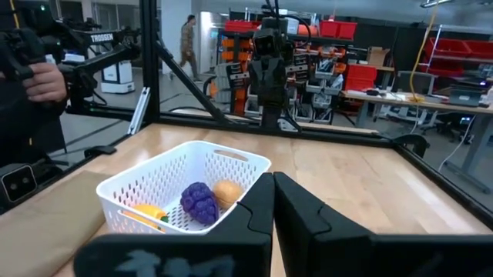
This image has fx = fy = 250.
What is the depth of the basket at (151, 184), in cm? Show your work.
True size ≈ 21.7 cm
Edges: (108, 228), (261, 157)
Apparent size = sqrt((261 - 108)^2 + (228 - 157)^2) = 169 px
Depth = focal length * true size / apparent size = 250 * 21.7 / 169 = 32.1 cm
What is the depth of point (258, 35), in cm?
53.1
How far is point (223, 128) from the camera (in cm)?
74.0
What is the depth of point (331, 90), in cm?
209.8
